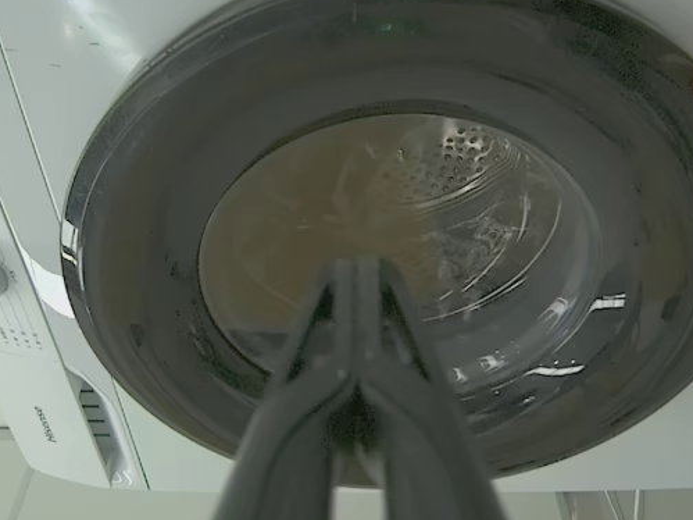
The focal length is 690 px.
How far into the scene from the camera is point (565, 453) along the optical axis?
61.9 centimetres

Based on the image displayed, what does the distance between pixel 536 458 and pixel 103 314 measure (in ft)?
1.298

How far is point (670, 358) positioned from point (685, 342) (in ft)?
0.064

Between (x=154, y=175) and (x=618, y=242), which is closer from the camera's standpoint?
(x=154, y=175)

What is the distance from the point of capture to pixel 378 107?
405mm

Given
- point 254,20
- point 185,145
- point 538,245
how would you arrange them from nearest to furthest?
point 254,20 → point 185,145 → point 538,245

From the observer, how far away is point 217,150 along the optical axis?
41.4 centimetres

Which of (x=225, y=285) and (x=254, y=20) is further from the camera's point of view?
(x=225, y=285)

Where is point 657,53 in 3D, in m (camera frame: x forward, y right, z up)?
(0.368, 0.170, 0.113)

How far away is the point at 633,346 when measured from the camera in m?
0.534

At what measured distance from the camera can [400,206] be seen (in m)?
0.534

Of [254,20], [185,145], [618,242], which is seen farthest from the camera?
[618,242]

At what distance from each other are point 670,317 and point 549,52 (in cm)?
24.5

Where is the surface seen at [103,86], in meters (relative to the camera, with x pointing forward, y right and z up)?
(0.419, -0.151, 0.107)

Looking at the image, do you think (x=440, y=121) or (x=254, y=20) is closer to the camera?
(x=254, y=20)

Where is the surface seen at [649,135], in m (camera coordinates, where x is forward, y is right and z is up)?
(0.410, 0.183, 0.075)

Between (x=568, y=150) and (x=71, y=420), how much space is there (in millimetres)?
499

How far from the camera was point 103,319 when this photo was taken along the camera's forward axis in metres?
0.487

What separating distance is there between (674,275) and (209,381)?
1.205ft

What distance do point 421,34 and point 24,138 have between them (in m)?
0.270

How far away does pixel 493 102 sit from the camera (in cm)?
40.4

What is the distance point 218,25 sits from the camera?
1.164ft

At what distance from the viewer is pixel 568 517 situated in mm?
1435
